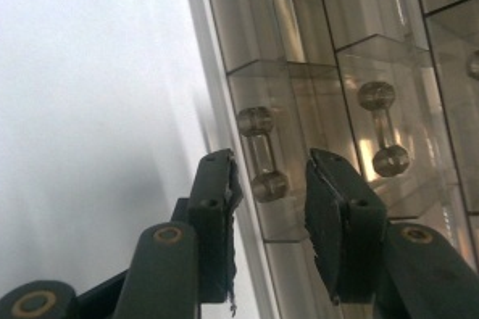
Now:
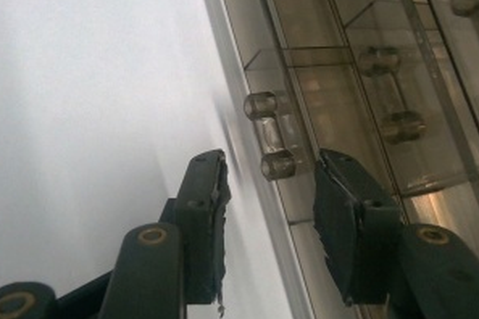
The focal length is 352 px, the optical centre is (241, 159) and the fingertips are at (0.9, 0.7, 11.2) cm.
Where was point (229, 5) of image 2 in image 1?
out of view
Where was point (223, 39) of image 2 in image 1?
[204, 35]
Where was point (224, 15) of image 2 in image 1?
[206, 7]
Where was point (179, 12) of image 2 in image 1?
out of view
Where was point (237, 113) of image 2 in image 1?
[218, 122]
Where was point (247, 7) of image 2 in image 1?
[232, 5]
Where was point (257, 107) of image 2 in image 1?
[256, 123]
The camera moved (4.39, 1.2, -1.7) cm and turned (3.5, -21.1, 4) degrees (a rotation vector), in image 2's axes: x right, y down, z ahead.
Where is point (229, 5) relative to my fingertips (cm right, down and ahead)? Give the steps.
Same point in image 1: out of view, so can't triangulate
Depth by eye ≈ 16.6 cm
Right of the camera = (x - centre x) × depth / focal length = (229 - 241) × 16.6 / 352 = -0.6 cm
Down from the camera = (y - centre y) × depth / focal length = (5 - 159) × 16.6 / 352 = -7.3 cm
Offset = (right, down, depth) - fingertips = (-0.6, -7.3, 16.6) - (0.9, 0.7, 11.2) = (-1.5, -8.0, 5.4) cm
Is that point where the fingertips would close? no
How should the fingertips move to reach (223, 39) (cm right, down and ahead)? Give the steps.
Same point in image 1: (204, 35)
Lens distortion: small
Without the rotation = (204, 35) rotated by (-3.5, 21.1, -4) degrees = (327, 54)
Parallax in x = 327 - 223 = 104 px
Pixels from centre = 327 - 241 = 86 px
Depth = (focal length × move right - pixels from centre × move ahead) / parallax = (352 × 4.39 - 86 × (-1.7)) / 104 = (1545.28 - (-146.2)) / 104 = 1691.48 / 104 = 16.3 cm
Right of the camera = (x - centre x) × depth / focal length = (223 - 241) × 16.3 / 352 = -0.8 cm
Down from the camera = (y - centre y) × depth / focal length = (39 - 159) × 16.3 / 352 = -5.6 cm
Offset = (right, down, depth) - fingertips = (-0.8, -5.6, 16.3) - (0.9, 0.7, 11.2) = (-1.7, -6.3, 5.1) cm
Is that point where the fingertips would close? no
